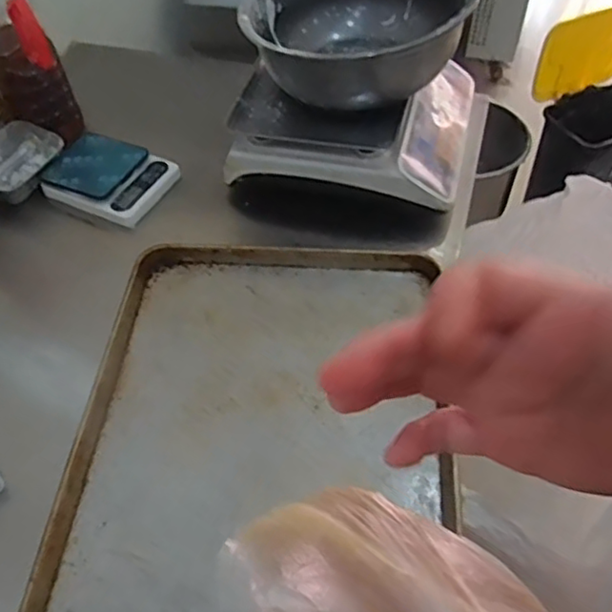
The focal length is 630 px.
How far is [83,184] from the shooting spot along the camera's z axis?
917mm

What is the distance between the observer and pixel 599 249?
3.612 feet

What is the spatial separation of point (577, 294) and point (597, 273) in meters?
1.01

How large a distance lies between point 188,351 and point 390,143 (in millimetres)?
386

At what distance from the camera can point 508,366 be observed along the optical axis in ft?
0.72

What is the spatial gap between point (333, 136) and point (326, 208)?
11.5cm

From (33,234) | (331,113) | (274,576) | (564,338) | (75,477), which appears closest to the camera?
(564,338)

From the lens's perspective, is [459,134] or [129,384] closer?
[129,384]

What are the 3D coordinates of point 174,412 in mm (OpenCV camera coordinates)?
(-155, 125, 731)

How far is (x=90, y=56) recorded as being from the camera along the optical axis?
1158mm

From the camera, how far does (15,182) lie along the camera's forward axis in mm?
972

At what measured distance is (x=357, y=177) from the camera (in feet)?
2.89

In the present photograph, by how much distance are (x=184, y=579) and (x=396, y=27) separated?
0.85m

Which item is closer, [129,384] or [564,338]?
[564,338]

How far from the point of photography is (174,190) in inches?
39.25

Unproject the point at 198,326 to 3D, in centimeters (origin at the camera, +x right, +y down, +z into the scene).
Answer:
(-13.8, 2.6, 79.8)

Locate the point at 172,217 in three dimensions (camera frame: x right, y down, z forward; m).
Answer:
(-0.208, -0.136, 0.968)

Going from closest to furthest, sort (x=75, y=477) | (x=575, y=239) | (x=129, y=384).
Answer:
(x=75, y=477), (x=129, y=384), (x=575, y=239)

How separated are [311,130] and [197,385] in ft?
1.26

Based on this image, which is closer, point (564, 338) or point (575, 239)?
point (564, 338)

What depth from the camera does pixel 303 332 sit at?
0.80 meters

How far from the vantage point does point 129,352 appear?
776 mm

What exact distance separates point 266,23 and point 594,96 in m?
1.33
